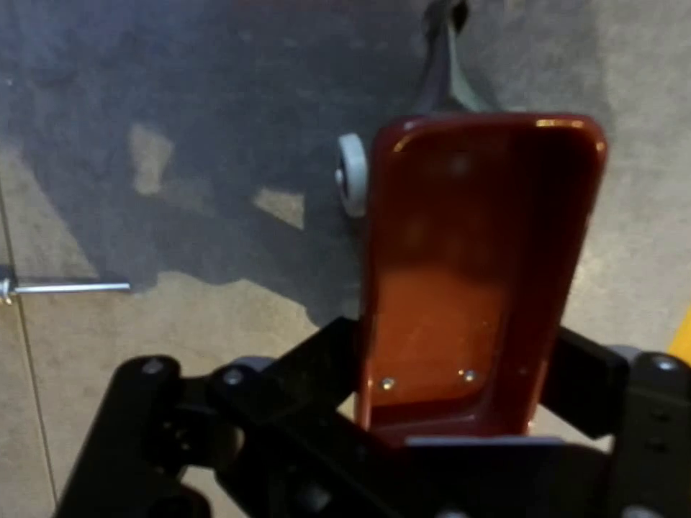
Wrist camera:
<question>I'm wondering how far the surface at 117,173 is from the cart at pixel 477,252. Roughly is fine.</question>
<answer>10 cm</answer>
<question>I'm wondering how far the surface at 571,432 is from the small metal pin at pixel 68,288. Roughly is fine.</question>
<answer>13 cm</answer>
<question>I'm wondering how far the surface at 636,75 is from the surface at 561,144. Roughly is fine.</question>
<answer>5 cm</answer>
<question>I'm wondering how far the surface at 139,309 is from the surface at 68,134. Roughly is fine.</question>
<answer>5 cm</answer>
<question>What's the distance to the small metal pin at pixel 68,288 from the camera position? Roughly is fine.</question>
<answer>14 cm</answer>
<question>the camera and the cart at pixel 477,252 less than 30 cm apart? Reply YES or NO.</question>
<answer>YES</answer>
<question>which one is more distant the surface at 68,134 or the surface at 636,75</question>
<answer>the surface at 636,75</answer>
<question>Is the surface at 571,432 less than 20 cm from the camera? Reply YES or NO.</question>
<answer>YES</answer>
